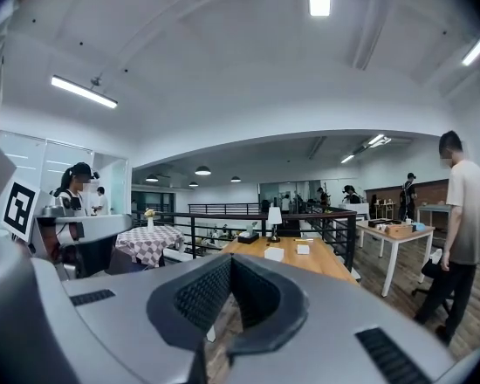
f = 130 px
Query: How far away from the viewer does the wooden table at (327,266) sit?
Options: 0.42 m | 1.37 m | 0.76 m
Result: 0.76 m
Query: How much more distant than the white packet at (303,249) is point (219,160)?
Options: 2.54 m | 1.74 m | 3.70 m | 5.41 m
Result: 5.41 m
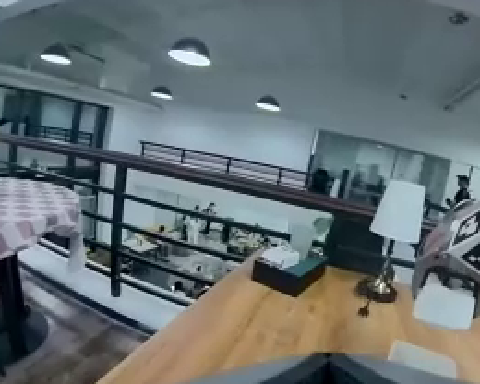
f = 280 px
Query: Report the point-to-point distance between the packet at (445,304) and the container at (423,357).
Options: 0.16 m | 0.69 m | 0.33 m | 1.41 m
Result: 0.16 m
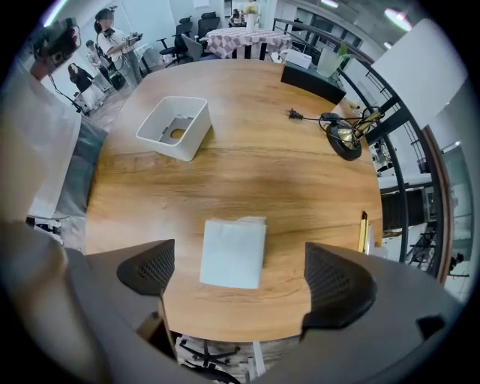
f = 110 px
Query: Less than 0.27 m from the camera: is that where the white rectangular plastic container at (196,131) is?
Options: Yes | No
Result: Yes
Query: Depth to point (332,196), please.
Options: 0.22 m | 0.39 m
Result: 0.22 m
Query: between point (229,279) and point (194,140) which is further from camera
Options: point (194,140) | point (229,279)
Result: point (194,140)
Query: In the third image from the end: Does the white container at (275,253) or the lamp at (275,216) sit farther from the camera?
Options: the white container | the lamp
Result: the lamp
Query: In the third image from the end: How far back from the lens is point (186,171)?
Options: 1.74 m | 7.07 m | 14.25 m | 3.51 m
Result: 7.07 m
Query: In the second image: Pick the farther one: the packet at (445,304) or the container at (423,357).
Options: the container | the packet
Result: the container
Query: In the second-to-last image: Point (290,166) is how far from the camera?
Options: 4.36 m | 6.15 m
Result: 6.15 m
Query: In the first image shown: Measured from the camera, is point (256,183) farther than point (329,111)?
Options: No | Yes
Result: Yes
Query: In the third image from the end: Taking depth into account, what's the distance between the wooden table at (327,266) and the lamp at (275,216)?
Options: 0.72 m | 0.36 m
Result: 0.72 m
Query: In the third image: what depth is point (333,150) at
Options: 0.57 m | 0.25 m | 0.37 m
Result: 0.25 m
